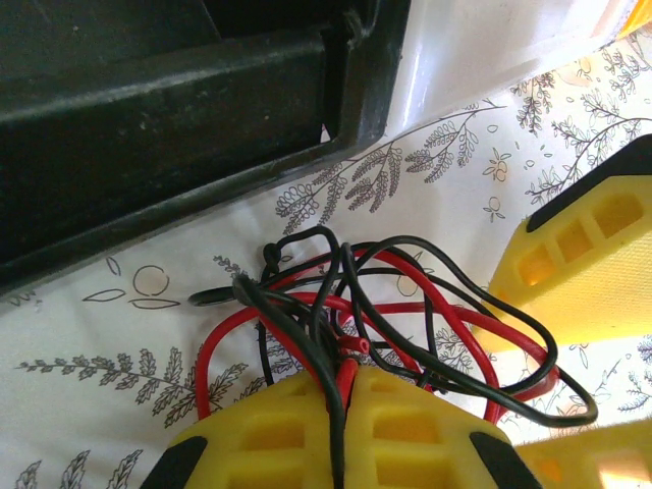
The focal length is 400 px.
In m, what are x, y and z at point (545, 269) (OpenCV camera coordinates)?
(0.059, 0.007, 0.108)

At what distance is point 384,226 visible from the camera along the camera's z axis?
12.3cm

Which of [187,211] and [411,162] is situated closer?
[187,211]

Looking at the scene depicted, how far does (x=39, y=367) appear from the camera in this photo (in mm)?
78

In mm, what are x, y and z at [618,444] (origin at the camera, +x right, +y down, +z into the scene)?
(59, 41, 80)

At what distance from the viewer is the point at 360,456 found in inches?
2.28

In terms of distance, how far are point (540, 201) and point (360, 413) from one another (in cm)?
13.1

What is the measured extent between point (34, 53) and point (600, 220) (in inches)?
5.32

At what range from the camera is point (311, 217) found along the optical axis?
0.365 feet

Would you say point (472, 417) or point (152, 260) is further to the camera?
point (152, 260)

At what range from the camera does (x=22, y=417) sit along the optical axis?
0.249ft

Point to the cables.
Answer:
(409, 307)

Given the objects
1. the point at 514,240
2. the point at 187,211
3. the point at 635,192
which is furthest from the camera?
the point at 514,240

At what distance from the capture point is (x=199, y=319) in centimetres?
9.4

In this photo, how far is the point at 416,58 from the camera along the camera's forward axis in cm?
7.6

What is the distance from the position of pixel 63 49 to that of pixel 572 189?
0.129m

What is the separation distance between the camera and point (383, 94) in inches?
3.03

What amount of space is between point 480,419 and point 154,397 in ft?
0.221
